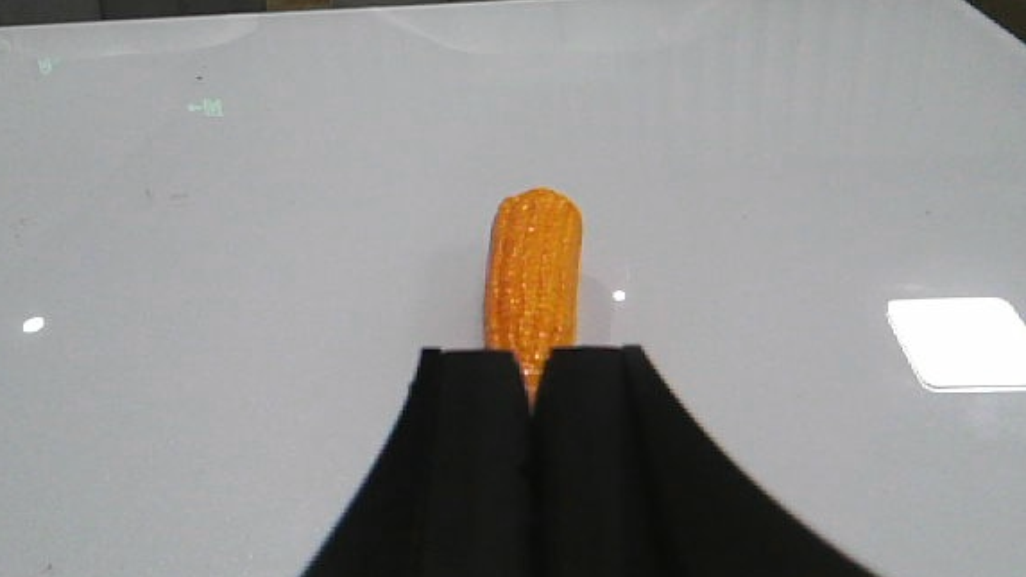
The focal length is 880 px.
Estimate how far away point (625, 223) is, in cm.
50.4
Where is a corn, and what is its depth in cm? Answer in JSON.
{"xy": [534, 249], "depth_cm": 40.3}
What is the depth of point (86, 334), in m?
0.44
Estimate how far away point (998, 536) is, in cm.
30.7
